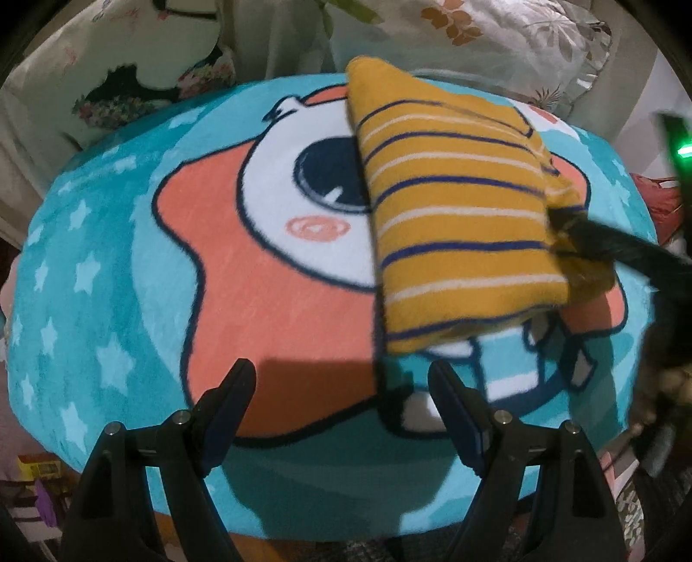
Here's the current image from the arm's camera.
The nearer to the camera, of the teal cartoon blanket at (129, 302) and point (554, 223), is point (554, 223).
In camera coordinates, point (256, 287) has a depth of 18.1 centimetres.
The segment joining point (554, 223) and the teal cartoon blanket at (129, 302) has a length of 33.7 centimetres.
